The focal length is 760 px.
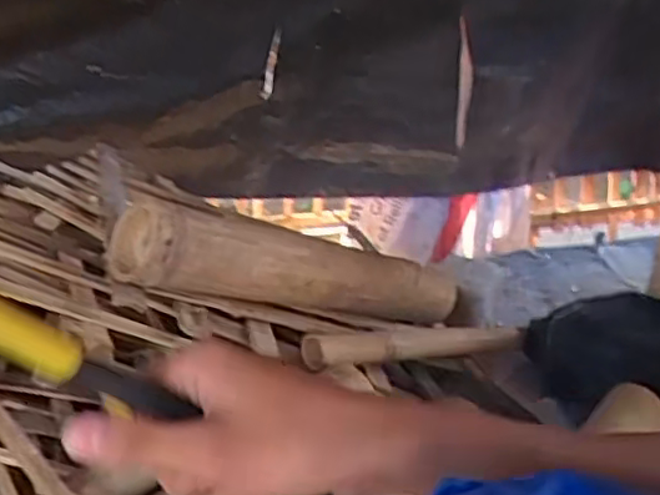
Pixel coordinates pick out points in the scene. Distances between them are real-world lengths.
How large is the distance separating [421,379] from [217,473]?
754 mm

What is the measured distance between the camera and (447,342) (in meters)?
0.987

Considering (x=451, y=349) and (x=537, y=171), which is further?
(x=537, y=171)

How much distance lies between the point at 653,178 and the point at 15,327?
2.174 metres

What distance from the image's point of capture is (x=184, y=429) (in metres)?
0.316

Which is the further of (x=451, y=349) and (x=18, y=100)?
(x=18, y=100)

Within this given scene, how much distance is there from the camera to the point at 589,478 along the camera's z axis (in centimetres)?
25.5

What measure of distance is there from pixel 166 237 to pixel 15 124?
1257mm

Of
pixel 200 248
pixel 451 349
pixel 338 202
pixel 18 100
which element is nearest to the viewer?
pixel 200 248

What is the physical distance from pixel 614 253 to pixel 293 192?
93.7 centimetres

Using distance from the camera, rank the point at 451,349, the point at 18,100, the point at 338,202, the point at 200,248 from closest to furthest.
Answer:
the point at 200,248
the point at 451,349
the point at 18,100
the point at 338,202

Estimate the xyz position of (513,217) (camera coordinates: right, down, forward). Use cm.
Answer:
(51.0, -8.3, 210.3)

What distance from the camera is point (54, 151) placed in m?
1.830

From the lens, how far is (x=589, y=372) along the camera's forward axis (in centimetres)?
89.7

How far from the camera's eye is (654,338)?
867mm

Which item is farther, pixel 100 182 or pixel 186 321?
pixel 100 182

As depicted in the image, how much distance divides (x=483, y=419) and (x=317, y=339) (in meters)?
0.515

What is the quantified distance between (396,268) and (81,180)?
0.473 meters

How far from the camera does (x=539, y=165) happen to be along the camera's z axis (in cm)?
213.8

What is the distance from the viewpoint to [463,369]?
103.5cm

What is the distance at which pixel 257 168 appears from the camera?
2055 millimetres

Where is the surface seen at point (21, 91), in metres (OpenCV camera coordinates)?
(-0.730, -0.369, 1.798)

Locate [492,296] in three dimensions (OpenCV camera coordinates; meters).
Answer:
(0.275, 0.082, 1.283)
